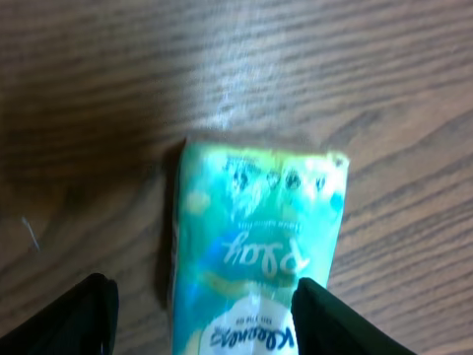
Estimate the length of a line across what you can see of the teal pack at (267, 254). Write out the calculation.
Physical size ≈ 5.1 cm
Edge pixels: (174, 247), (331, 260)
Size in the image = √((331 − 174)² + (260 − 247)²) = 158 px
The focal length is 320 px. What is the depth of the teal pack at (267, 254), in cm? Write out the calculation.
Distance from the camera = focal length × physical size ÷ size in the image = 320 × 5.1 ÷ 158 = 10.3 cm
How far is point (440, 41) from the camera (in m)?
0.120
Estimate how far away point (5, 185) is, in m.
0.114
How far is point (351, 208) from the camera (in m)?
0.131
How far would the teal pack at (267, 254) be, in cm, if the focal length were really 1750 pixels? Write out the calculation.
Distance from the camera = focal length × physical size ÷ size in the image = 1750 × 5.1 ÷ 158 = 56.5 cm
